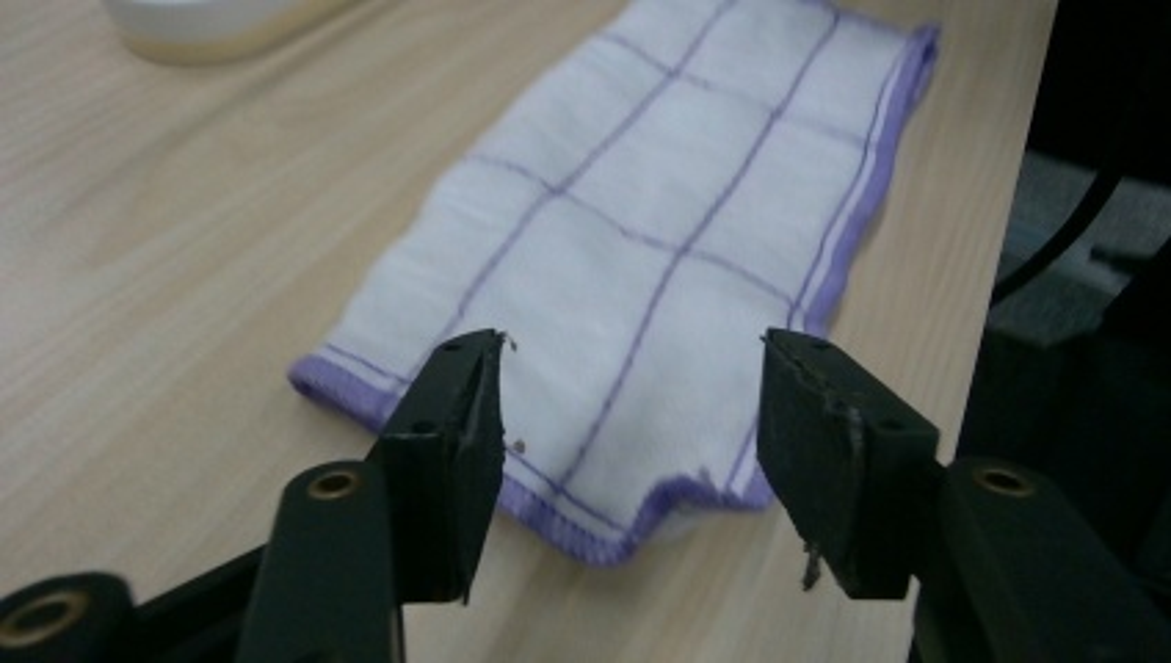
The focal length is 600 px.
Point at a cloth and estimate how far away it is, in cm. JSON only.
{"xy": [639, 227], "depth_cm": 20.5}
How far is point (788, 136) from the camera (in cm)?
24.2
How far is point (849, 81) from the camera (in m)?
0.267
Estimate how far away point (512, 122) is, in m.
0.230
